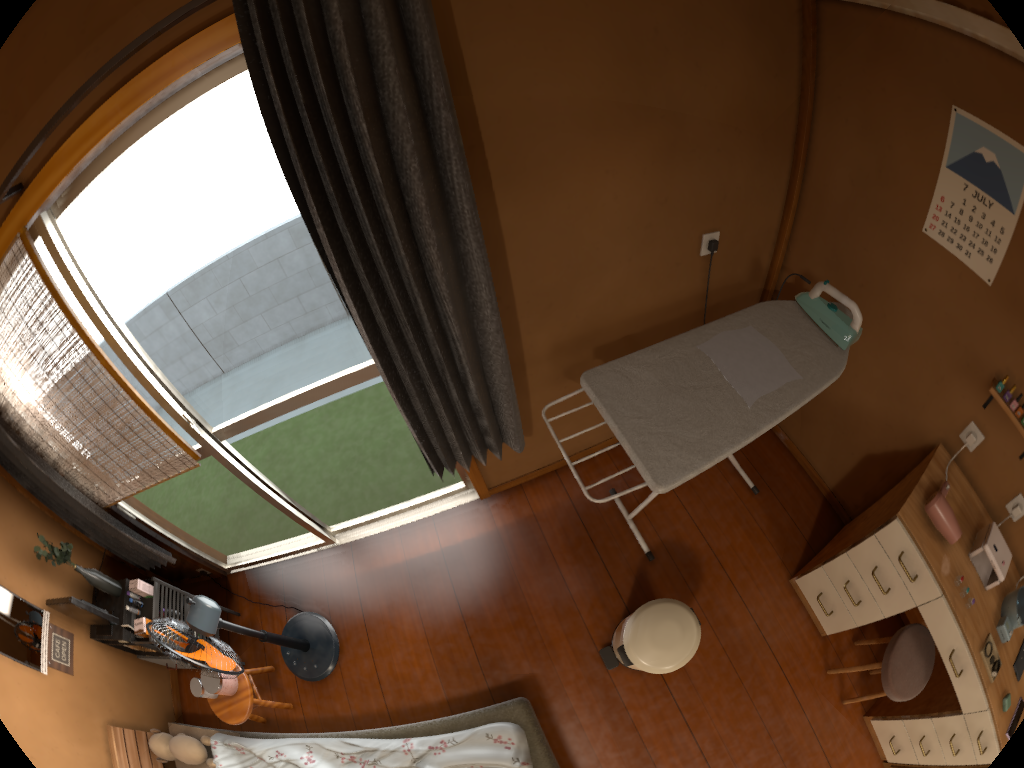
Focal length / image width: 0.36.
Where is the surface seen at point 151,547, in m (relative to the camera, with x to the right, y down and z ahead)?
(-1.613, 0.731, 0.962)

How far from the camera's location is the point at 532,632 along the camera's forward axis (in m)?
1.23

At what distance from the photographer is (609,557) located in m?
1.40

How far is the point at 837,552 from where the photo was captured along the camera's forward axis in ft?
2.82

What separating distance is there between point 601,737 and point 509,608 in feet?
2.21

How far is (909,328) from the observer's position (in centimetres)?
73.4

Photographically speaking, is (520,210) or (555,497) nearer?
(520,210)

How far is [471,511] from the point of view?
164.1 centimetres

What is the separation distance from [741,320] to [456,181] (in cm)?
91.7

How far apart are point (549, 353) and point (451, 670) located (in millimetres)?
1297

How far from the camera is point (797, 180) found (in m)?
0.96

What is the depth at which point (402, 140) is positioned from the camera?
0.54m

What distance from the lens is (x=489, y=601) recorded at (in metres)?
1.34

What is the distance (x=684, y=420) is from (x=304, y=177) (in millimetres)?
923

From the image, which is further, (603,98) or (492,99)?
(603,98)

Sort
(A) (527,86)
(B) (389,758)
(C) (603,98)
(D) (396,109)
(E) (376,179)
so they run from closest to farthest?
1. (D) (396,109)
2. (E) (376,179)
3. (A) (527,86)
4. (C) (603,98)
5. (B) (389,758)

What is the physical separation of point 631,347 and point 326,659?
72.95 inches

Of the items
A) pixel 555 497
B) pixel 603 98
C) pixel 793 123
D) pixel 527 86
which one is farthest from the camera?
pixel 555 497

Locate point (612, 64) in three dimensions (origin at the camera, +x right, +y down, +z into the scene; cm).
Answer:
(23.4, -74.4, 60.8)

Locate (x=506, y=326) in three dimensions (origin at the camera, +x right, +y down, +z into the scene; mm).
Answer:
(-16, -166, 1054)

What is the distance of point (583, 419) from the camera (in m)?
1.53

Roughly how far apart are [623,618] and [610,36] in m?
1.86

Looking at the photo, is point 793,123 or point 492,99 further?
point 793,123
